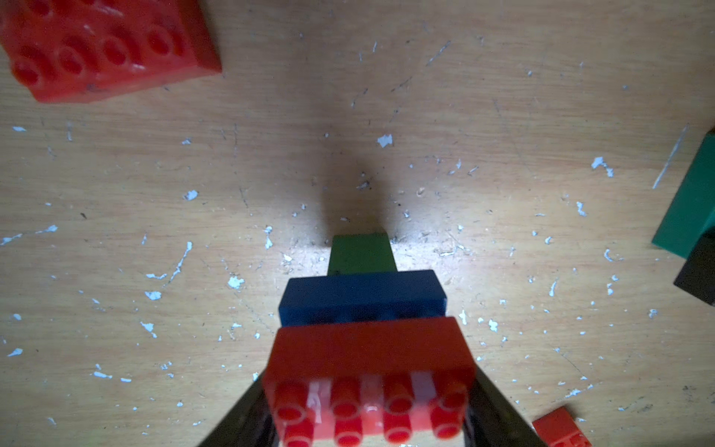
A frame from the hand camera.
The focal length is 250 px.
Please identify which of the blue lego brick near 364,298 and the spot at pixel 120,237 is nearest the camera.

the blue lego brick near 364,298

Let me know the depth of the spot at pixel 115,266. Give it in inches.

5.5 in

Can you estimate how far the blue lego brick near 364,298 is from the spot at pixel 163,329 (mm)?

151 mm

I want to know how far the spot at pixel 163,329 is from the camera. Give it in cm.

15.9 cm

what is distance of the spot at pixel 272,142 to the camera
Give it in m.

0.119 m

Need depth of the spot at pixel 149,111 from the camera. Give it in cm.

11.0 cm

